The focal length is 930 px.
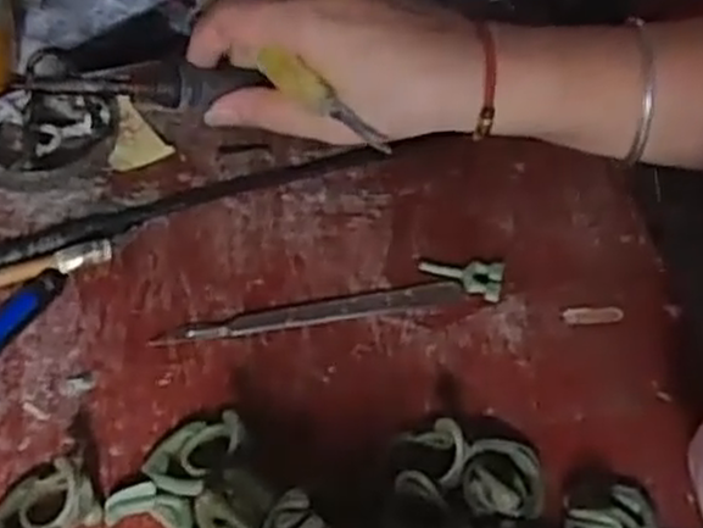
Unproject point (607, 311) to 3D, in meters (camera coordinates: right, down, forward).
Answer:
(0.108, 0.020, 0.408)

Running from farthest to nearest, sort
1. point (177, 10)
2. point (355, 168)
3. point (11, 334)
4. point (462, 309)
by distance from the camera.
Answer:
point (177, 10) > point (355, 168) > point (462, 309) > point (11, 334)

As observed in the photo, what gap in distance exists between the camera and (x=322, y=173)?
1.468 ft

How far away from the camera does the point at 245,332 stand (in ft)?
1.238

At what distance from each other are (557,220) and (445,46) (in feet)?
0.334

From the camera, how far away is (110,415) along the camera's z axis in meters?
0.343

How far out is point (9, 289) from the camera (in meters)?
0.379

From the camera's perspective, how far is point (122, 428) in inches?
13.41

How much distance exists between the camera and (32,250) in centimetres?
38.6

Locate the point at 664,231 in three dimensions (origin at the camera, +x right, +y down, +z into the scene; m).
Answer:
(0.143, -0.016, 0.441)

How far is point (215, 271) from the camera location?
1.304 ft

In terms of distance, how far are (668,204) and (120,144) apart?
263 mm

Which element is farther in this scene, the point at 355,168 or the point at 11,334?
the point at 355,168

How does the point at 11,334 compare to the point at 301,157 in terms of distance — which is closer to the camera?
the point at 11,334

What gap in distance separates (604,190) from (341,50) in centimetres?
14.9

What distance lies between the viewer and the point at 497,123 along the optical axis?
1.358ft

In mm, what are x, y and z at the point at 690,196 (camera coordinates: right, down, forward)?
(158, -32, 450)

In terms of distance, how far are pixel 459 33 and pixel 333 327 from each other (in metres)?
0.138

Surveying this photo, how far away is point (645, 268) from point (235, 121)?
7.85 inches

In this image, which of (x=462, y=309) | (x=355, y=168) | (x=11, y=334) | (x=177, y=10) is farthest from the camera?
(x=177, y=10)

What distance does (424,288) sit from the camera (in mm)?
404

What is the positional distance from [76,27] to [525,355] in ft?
0.984
